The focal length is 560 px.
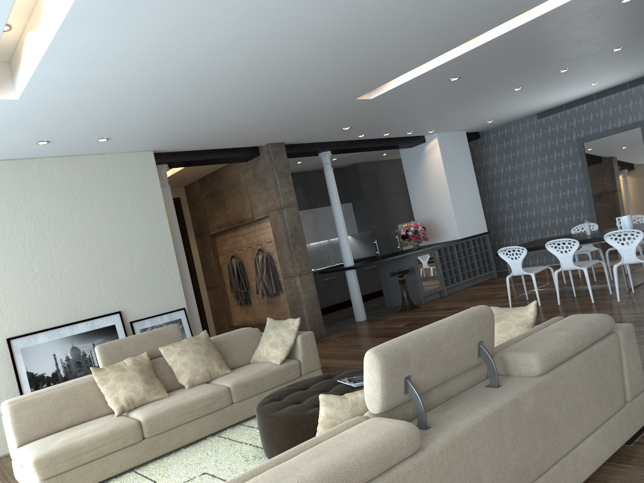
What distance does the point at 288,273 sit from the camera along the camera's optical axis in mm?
8277

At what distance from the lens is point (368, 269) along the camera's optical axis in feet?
39.7

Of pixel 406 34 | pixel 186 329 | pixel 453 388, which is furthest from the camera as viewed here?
pixel 186 329

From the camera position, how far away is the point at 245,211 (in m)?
8.90

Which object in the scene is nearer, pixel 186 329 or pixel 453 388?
pixel 453 388

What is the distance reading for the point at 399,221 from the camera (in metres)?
12.9

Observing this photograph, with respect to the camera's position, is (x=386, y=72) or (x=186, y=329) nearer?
(x=386, y=72)

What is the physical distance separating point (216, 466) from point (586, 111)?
364 inches

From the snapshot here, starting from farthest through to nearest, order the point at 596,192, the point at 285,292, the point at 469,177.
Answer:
1. the point at 469,177
2. the point at 596,192
3. the point at 285,292

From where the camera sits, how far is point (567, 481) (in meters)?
2.49

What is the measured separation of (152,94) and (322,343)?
4.46 meters

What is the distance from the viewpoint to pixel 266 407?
390 cm

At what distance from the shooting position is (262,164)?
8.34 metres

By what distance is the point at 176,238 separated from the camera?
24.5ft

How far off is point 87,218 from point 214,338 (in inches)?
85.5

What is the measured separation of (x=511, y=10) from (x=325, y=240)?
7.88 meters

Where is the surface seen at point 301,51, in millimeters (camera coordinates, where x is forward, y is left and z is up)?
(4648, 170, 1586)

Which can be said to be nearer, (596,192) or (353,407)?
(353,407)

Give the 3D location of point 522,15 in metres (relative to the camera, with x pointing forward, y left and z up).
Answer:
(5.20, -1.87, 2.11)

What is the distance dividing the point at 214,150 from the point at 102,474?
15.9ft

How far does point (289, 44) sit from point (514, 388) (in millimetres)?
3176

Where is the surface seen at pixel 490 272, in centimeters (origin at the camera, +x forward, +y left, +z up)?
(1108, -334, -62)

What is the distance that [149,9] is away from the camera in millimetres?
3378
